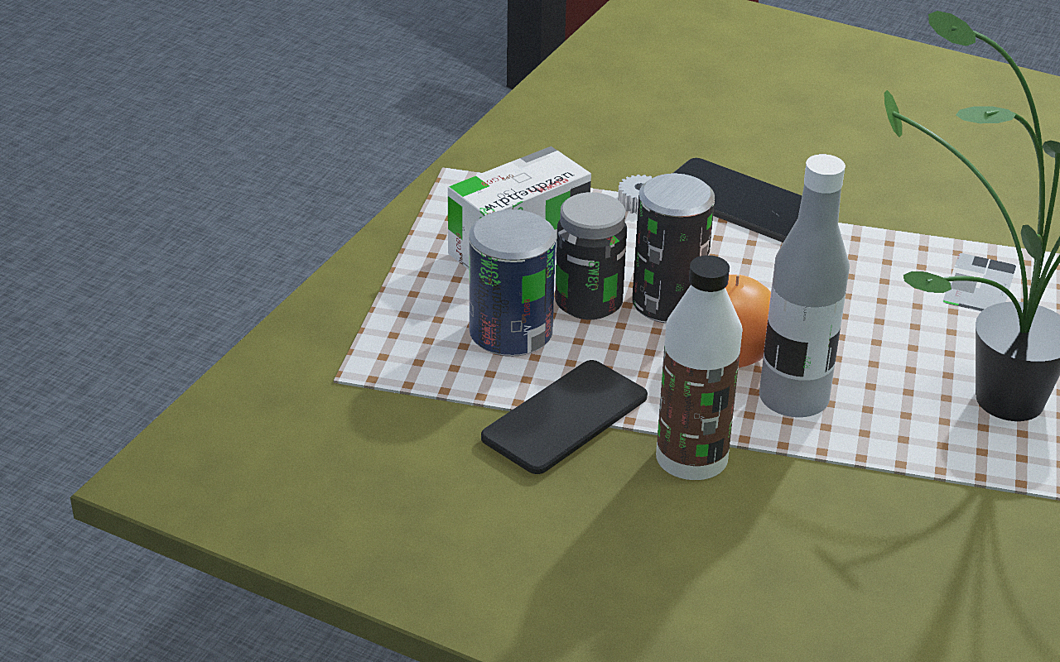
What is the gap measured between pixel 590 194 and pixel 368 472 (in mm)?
330

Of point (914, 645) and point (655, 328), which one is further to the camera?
point (655, 328)

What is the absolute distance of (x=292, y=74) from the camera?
3.517 m

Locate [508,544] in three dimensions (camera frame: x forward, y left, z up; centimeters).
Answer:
(140.6, 1.7, -16.5)

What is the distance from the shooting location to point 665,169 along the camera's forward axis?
1.844m

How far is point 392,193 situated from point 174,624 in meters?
1.059

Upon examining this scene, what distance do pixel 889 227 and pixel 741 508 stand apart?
17.46 inches

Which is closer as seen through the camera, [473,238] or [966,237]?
[473,238]

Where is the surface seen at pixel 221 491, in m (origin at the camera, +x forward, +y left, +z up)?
(1.448, 0.246, -0.128)

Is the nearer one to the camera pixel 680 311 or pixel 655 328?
pixel 680 311

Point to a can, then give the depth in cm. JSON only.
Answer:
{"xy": [669, 241], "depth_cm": 157.3}

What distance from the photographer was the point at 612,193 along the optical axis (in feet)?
5.910

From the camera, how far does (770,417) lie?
1.529 m

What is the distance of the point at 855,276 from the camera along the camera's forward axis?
5.559 feet

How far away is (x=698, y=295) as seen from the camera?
137.7 centimetres

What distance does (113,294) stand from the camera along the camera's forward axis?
2936 millimetres

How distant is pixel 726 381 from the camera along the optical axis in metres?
1.410

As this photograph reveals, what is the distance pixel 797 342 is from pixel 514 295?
24.2 cm
